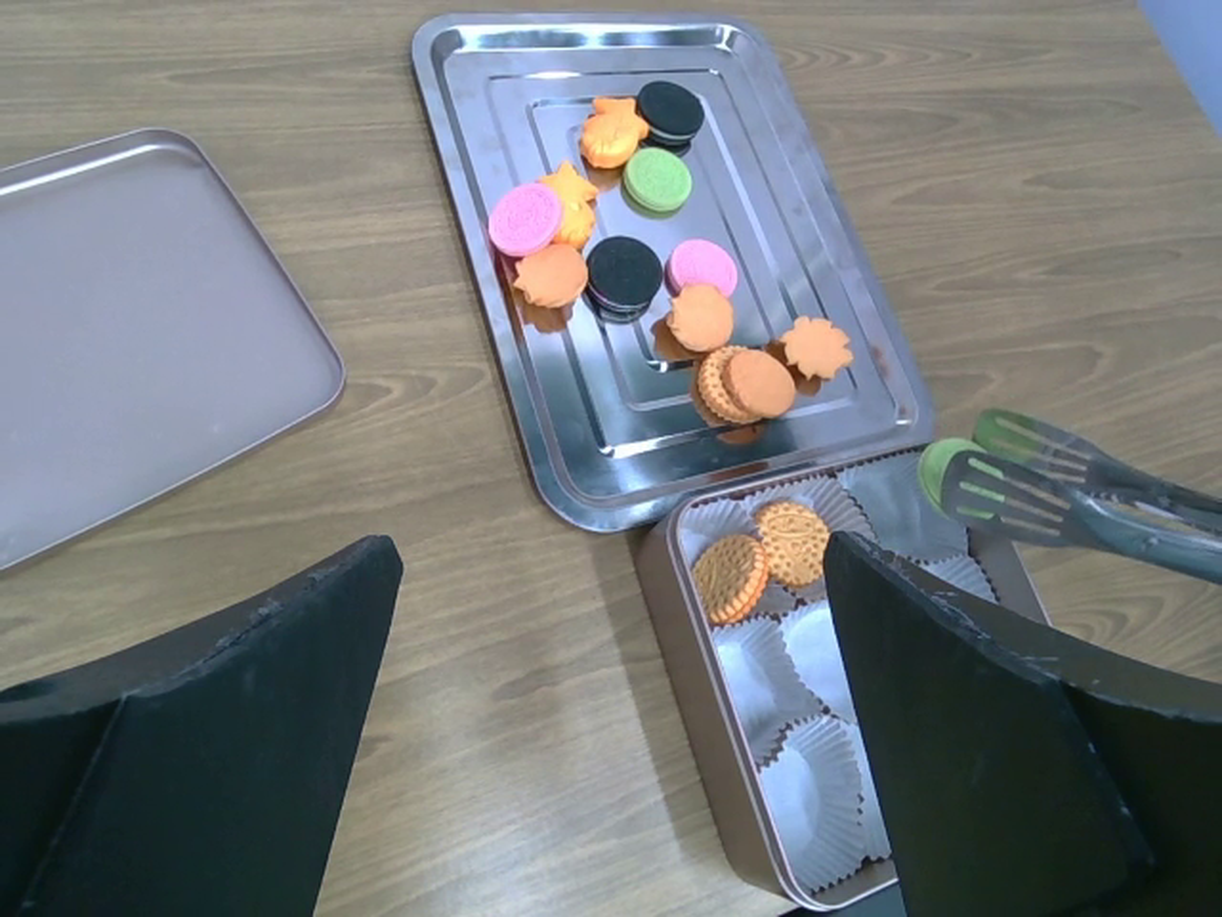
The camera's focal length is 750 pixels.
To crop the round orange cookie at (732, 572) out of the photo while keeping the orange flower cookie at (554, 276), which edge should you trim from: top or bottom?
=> bottom
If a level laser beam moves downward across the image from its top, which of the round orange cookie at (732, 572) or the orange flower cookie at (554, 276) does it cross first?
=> the orange flower cookie
